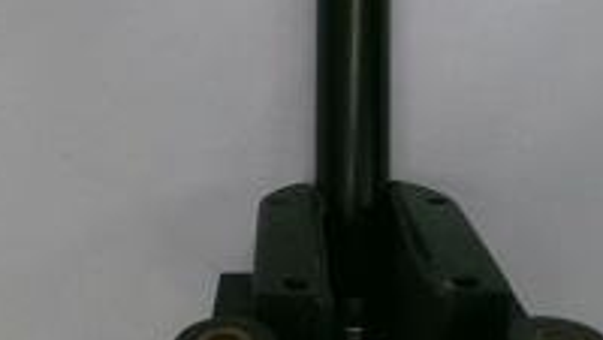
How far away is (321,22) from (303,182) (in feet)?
0.10

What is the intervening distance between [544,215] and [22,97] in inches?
3.56

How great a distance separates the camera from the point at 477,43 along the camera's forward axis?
111 mm

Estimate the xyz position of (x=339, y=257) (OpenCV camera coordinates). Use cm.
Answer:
(0.5, 1.2, 9.0)

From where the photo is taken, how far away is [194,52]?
0.11 meters

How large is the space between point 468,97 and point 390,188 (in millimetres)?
27

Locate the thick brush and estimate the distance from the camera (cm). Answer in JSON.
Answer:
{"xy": [354, 22], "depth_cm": 8.8}

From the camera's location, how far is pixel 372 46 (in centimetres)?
9.0

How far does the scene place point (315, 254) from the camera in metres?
0.08

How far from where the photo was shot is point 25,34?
0.11 m

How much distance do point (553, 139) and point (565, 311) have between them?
0.094 ft

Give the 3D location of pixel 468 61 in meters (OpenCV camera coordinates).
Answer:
(0.028, -0.018, 0.111)

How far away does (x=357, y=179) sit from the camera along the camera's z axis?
0.09 metres

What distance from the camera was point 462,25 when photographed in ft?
0.36

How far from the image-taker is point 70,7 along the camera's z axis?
112mm
